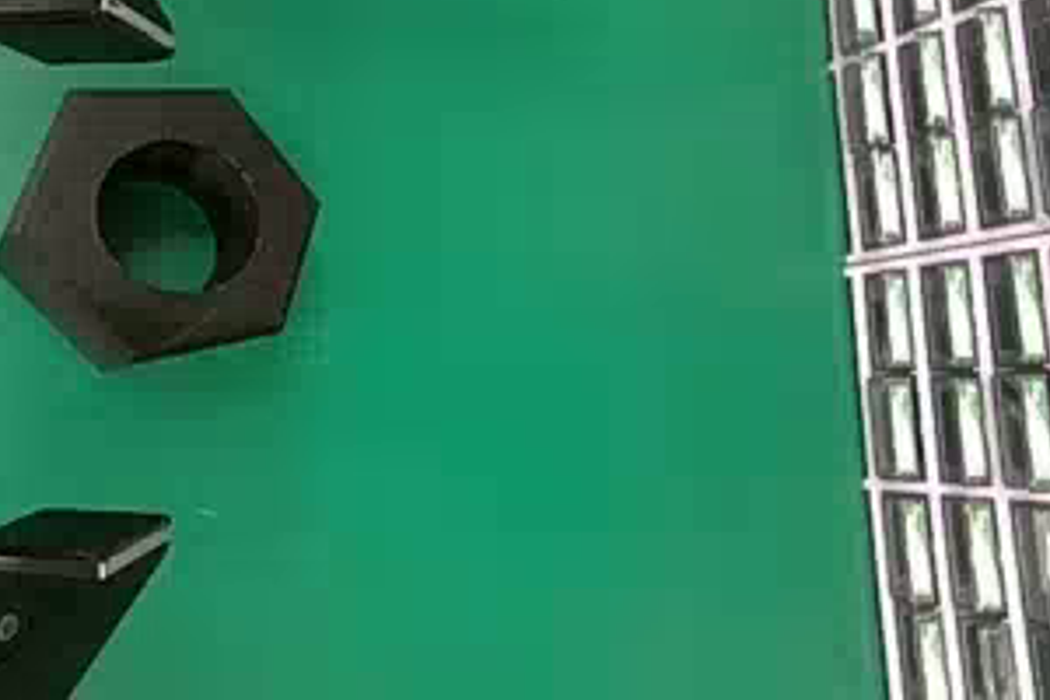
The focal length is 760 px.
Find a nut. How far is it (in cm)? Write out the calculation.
Pixel: (267, 211)
Opposite edges: (154, 92), (154, 358)
Apparent size = 358 - 92 = 266 px
True size: about 8.5 cm
Depth = focal length * true size / apparent size = 760 * 8.5 / 266 = 24.3 cm
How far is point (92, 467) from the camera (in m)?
0.264
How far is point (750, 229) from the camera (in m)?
0.517
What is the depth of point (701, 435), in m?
0.459
